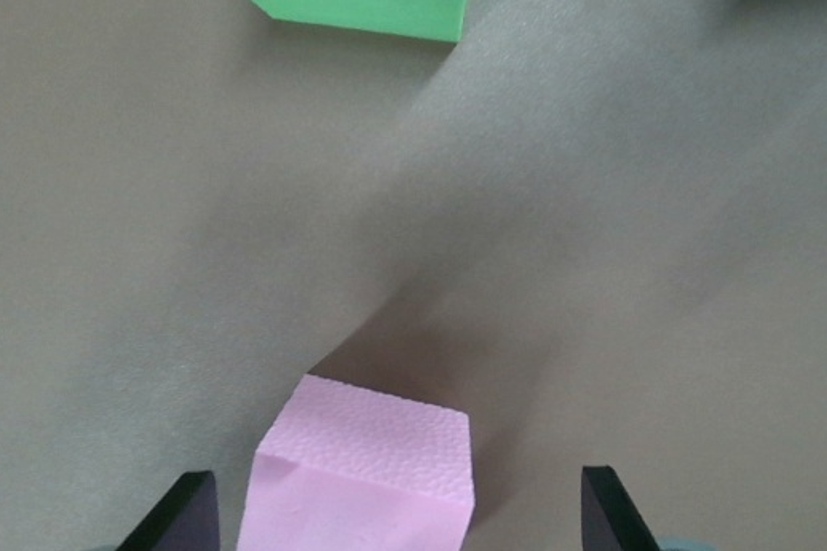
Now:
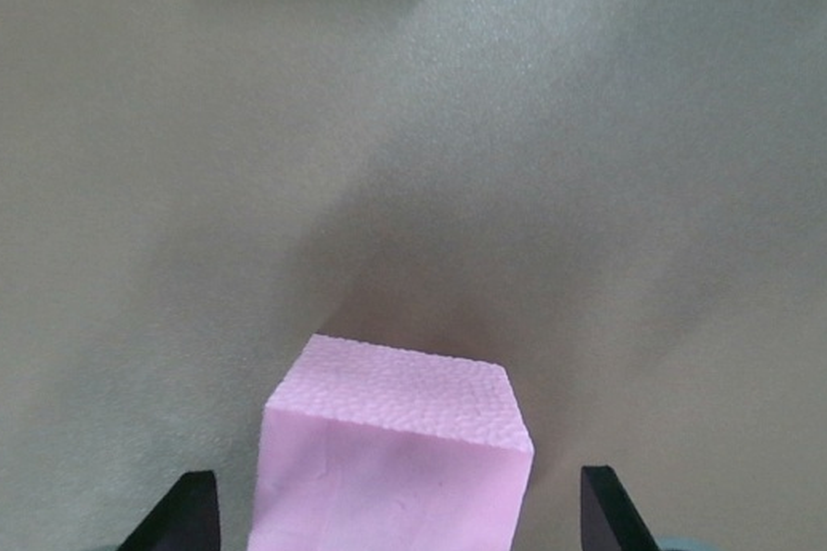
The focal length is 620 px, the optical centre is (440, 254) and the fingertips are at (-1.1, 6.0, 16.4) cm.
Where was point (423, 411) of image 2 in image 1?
[387, 461]
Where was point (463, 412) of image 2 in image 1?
[421, 464]
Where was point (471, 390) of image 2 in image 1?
[433, 440]
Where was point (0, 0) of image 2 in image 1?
[57, 70]
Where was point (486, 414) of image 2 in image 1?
[440, 466]
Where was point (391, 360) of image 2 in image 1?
[369, 404]
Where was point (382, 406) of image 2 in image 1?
[353, 454]
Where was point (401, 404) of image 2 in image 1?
[369, 453]
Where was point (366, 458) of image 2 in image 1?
[335, 499]
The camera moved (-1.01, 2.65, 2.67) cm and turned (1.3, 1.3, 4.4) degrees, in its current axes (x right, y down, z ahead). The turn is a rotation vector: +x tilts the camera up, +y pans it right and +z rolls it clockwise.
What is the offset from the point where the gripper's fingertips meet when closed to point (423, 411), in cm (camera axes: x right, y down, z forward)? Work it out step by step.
Same point in image 1: (387, 461)
Lens distortion: small
Corrected for the turn = (387, 461) rotated by (-1.3, -1.3, -4.4) degrees = (389, 481)
Parallax in y = 481 - 411 = 70 px
Pixels from centre = 481 - 254 = 227 px
Depth = (focal length * move down - pixels from centre * move ahead) / parallax = (620 * 2.65 - 227 * 2.67) / 70 = (1643 - 606.09) / 70 = 1036.91 / 70 = 14.8 cm
Right of the camera = (x - centre x) * depth / focal length = (423 - 440) * 14.8 / 620 = -0.4 cm
Down from the camera = (y - centre y) * depth / focal length = (411 - 254) * 14.8 / 620 = 3.7 cm
Offset = (right, down, depth) - fingertips = (-0.4, 3.7, 14.8) - (-1.1, 6.0, 16.4) = (0.7, -2.3, -1.6) cm
Between the fingers? no
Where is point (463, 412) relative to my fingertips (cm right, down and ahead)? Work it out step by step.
Same point in image 1: (421, 464)
Lens distortion: small
Corrected for the turn = (421, 464) rotated by (-1.3, -1.3, -4.4) degrees = (424, 481)
Parallax in y = 481 - 412 = 69 px
Pixels from centre = 481 - 254 = 227 px
Depth = (focal length * move down - pixels from centre * move ahead) / parallax = (620 * 2.65 - 227 * 2.67) / 69 = (1643 - 606.09) / 69 = 1036.91 / 69 = 15.0 cm
Right of the camera = (x - centre x) * depth / focal length = (463 - 440) * 15.0 / 620 = 0.6 cm
Down from the camera = (y - centre y) * depth / focal length = (412 - 254) * 15.0 / 620 = 3.8 cm
Offset = (right, down, depth) - fingertips = (0.6, 3.8, 15.0) - (-1.1, 6.0, 16.4) = (1.7, -2.2, -1.4) cm
Between the fingers? no
